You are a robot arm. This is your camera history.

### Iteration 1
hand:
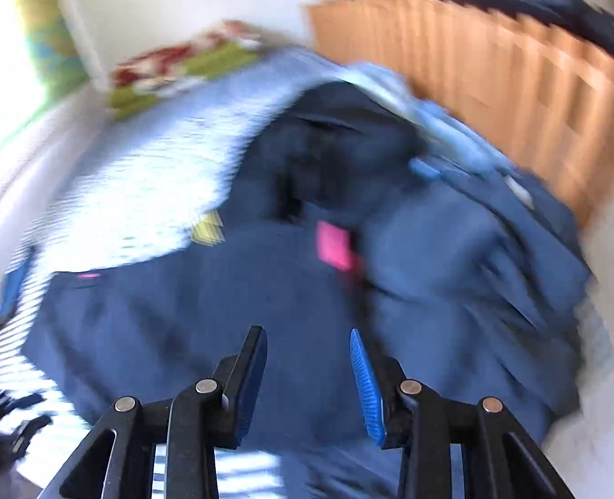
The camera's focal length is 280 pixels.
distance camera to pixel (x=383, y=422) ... 0.063 metres
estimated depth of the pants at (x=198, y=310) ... 0.289 metres
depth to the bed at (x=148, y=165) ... 0.651 metres

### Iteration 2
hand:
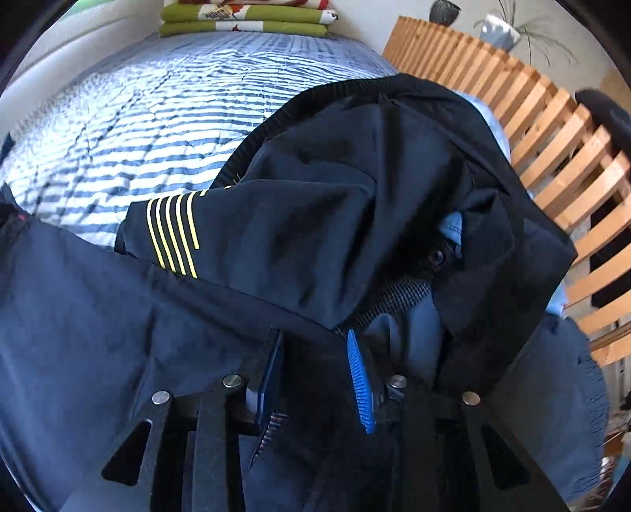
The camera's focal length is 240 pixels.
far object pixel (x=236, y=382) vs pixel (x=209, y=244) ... pixel (x=209, y=244)
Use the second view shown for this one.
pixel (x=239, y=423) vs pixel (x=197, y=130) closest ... pixel (x=239, y=423)

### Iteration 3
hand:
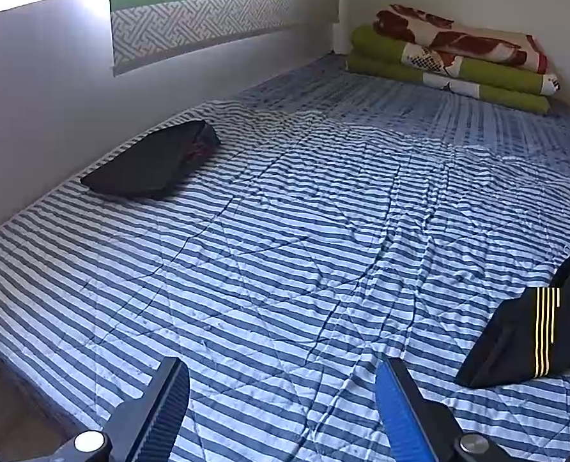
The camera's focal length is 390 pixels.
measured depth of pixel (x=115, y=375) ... 0.391 metres
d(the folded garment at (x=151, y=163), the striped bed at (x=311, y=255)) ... 0.407 metres
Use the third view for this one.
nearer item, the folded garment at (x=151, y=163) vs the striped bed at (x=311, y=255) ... the striped bed
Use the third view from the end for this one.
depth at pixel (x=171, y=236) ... 0.431 metres
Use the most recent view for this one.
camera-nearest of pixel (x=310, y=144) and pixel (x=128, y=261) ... pixel (x=128, y=261)
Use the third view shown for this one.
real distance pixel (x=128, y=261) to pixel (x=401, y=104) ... 1.070 metres
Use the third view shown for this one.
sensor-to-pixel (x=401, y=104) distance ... 1.273 metres
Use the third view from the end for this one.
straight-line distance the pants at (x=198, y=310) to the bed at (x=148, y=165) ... 0.565 metres
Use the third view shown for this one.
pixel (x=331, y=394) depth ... 0.366 metres
